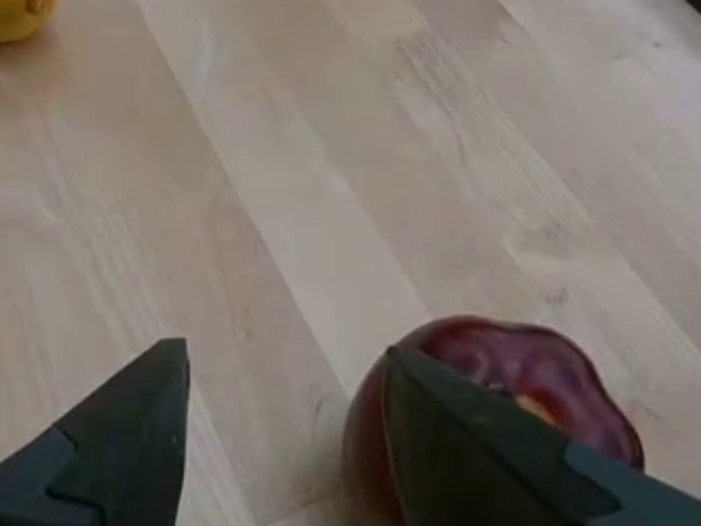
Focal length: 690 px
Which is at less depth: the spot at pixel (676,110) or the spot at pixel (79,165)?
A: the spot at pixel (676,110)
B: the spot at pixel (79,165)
B
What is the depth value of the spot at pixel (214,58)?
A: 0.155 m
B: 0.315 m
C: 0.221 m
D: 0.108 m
B
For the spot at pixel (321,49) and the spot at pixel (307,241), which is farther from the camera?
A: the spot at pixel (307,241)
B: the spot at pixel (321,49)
B
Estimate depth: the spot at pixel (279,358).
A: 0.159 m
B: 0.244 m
B
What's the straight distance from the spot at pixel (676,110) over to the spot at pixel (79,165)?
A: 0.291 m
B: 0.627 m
A
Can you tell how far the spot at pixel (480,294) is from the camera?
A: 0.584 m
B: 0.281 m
B
